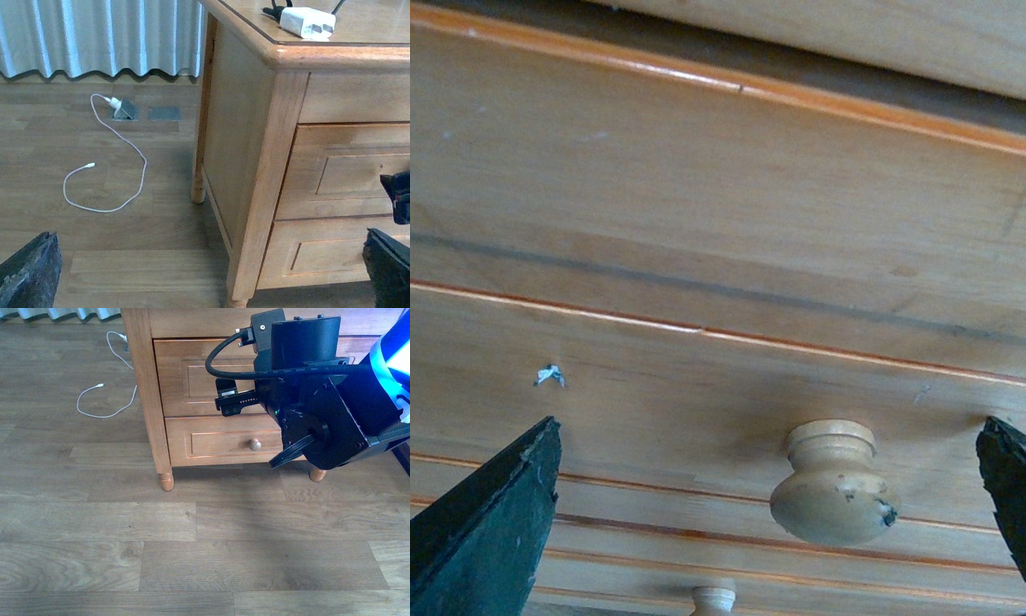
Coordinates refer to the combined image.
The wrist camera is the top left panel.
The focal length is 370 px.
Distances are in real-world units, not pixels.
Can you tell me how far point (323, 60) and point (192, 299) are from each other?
1.699 feet

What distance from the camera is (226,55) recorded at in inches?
24.30

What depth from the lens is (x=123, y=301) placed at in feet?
2.28

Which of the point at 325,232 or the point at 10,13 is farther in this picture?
the point at 10,13

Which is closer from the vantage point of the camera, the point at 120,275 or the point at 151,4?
the point at 120,275

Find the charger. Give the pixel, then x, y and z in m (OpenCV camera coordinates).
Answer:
(308, 23), at (0.105, -0.133, 0.396)

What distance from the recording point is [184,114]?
144.7cm

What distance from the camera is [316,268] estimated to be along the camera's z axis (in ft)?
1.99

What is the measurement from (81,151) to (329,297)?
2.709 feet

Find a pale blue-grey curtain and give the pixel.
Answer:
(40, 10)

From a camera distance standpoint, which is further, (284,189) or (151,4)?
(151,4)

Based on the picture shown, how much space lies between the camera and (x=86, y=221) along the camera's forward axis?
2.918 ft

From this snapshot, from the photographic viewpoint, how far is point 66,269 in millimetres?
751

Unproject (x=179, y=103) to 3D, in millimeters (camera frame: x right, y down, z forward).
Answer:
(-106, -206, 1542)

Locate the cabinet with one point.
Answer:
(243, 158)

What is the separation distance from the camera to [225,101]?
637 mm

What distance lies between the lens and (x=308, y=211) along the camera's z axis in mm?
530

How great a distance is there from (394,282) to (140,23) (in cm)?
162.9

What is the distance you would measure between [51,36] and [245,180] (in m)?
1.36

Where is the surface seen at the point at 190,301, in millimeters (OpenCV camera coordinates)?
(-29, 288, 712)
